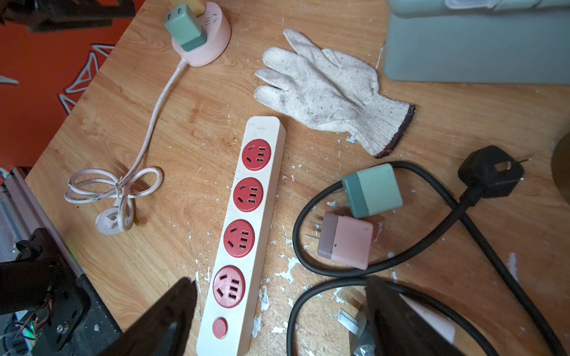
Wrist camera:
### Would pushing the black plug at pixel x=489, y=172 to the right, as seen from the camera, move it toward the green plug at pixel x=183, y=25?
no

### Which edge should a side-to-side scan start from, left or right, if the black plug at pixel x=489, y=172 is meant to come after the white power strip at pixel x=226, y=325?
left

### If a scanner read this picture from top to bottom, which of the black plug at pixel x=489, y=172 or the green plug at pixel x=183, y=25 would get scanned last?
the black plug

